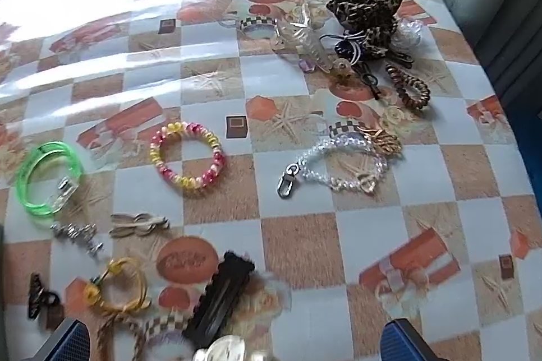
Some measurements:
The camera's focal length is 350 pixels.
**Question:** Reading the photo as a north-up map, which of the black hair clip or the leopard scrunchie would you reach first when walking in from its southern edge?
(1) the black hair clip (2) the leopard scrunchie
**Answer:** 1

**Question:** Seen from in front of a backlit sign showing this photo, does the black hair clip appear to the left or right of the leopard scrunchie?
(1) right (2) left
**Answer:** 2

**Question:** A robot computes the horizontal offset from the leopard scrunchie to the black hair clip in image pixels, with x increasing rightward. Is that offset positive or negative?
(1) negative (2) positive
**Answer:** 1

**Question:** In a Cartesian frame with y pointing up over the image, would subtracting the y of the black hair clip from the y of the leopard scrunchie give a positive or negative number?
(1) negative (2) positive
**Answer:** 2

